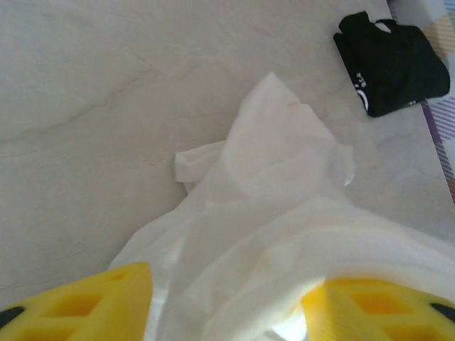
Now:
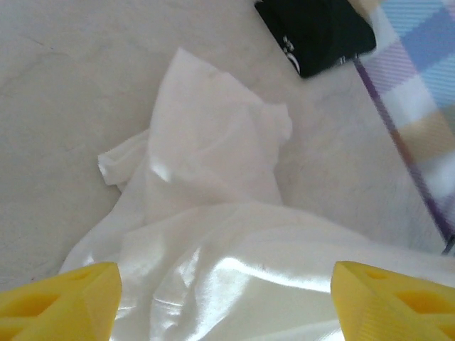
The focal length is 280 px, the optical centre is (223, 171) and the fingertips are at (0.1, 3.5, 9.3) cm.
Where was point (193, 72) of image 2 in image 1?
[276, 97]
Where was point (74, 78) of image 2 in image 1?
[165, 95]
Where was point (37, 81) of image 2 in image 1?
[135, 95]
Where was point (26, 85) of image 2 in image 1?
[126, 98]
